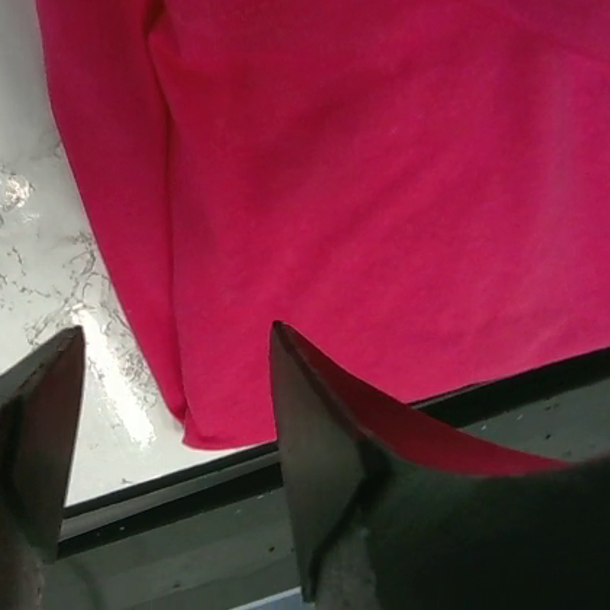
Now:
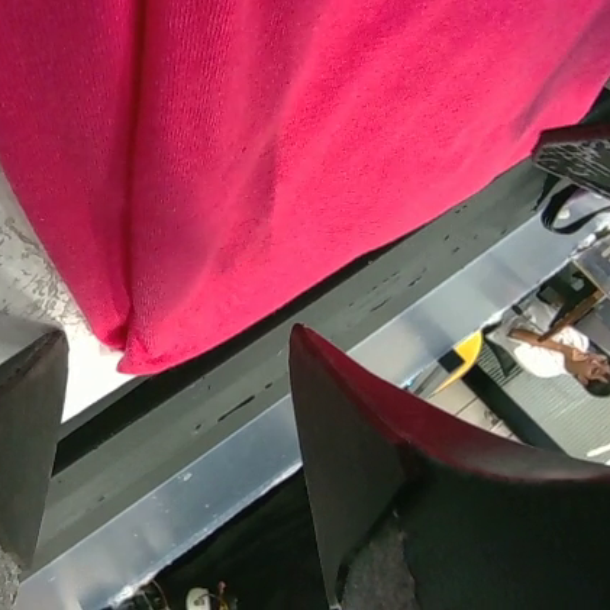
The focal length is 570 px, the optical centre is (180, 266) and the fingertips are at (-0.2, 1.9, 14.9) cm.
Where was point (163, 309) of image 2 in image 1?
[202, 392]
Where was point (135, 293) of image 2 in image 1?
[184, 377]
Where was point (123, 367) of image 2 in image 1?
[186, 440]
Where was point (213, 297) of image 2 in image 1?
[251, 397]
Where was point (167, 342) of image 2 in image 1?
[215, 425]
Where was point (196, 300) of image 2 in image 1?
[234, 395]
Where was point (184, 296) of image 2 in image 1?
[217, 387]
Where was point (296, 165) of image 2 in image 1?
[296, 315]
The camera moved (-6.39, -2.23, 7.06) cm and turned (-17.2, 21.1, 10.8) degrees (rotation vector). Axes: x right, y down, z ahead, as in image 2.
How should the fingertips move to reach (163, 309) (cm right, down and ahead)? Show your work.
Match in image 1: (202, 392)
Lens distortion: small
Corrected for the turn = (202, 392) rotated by (17.2, -21.1, -10.8) degrees = (-6, 234)
Disparity in x = -6 - 163 = -169 px
Pixels from centre = -6 - 180 = -186 px
Depth = (focal length × move right - pixels from centre × move ahead) / disparity = (570 × (-6.39) - (-186) × 7.06) / (-169) = (-3642.3 - (-1313.16)) / (-169) = -2329.14 / (-169) = 13.8 cm
Right of the camera = (x - centre x) × depth / focal length = (163 - 180) × 13.8 / 570 = -0.4 cm
Down from the camera = (y - centre y) × depth / focal length = (309 - 266) × 13.8 / 570 = 1.0 cm
Offset = (right, down, depth) - fingertips = (-0.4, 1.0, 13.8) - (-0.2, 1.9, 14.9) = (-0.2, -0.9, -1.1) cm
Between the fingers? maybe
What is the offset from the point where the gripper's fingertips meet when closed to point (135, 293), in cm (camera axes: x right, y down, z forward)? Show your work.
Match in image 1: (184, 377)
Lens distortion: small
Corrected for the turn = (184, 377) rotated by (17.2, -21.1, -10.8) degrees = (-28, 223)
Disparity in x = -28 - 135 = -163 px
Pixels from centre = -28 - 180 = -208 px
Depth = (focal length × move right - pixels from centre × move ahead) / disparity = (570 × (-6.39) - (-208) × 7.06) / (-163) = (-3642.3 - (-1468.48)) / (-163) = -2173.82 / (-163) = 13.3 cm
Right of the camera = (x - centre x) × depth / focal length = (135 - 180) × 13.3 / 570 = -1.1 cm
Down from the camera = (y - centre y) × depth / focal length = (293 - 266) × 13.3 / 570 = 0.6 cm
Offset = (right, down, depth) - fingertips = (-1.1, 0.6, 13.3) - (-0.2, 1.9, 14.9) = (-0.9, -1.3, -1.6) cm
Between the fingers? no
